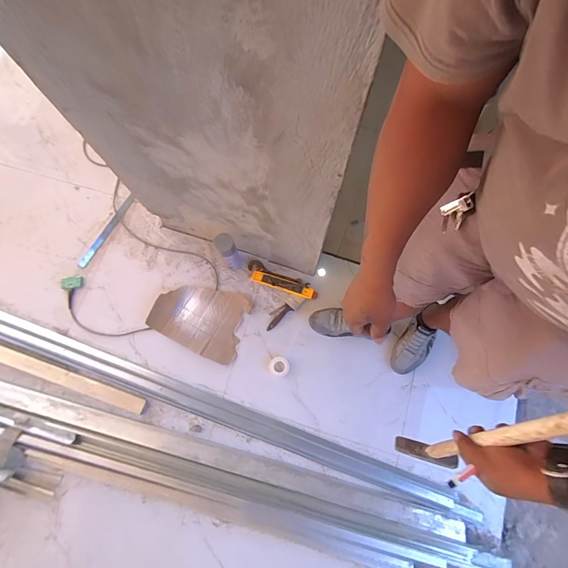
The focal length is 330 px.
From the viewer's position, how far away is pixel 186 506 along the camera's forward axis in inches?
39.37

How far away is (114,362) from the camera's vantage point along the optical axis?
114.8 centimetres

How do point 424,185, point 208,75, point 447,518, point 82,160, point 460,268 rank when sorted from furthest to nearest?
point 82,160
point 447,518
point 460,268
point 208,75
point 424,185

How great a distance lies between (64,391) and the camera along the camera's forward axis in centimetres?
112.2

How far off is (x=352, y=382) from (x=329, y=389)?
0.08 m

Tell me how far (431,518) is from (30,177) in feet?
6.15

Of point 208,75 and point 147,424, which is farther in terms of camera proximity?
point 147,424

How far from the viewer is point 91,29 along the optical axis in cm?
49.0

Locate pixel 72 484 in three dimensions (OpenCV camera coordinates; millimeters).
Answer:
(-663, 631, 1046)

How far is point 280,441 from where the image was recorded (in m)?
1.07

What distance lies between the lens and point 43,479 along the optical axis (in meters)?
1.04

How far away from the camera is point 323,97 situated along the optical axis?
470mm

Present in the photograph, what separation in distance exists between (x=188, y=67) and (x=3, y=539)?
55.65 inches

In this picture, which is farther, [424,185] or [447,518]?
[447,518]

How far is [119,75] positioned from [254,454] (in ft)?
3.39

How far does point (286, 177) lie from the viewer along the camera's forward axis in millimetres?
686

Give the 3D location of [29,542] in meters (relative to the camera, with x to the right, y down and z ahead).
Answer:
(-0.774, 0.786, 1.011)

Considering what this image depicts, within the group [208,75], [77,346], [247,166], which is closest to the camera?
[208,75]

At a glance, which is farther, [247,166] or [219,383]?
[219,383]

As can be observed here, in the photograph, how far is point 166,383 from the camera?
3.674 feet

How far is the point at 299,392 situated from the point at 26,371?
0.93m

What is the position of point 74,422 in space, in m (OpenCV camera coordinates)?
(-0.678, 0.448, 1.075)

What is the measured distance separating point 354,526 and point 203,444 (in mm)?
514
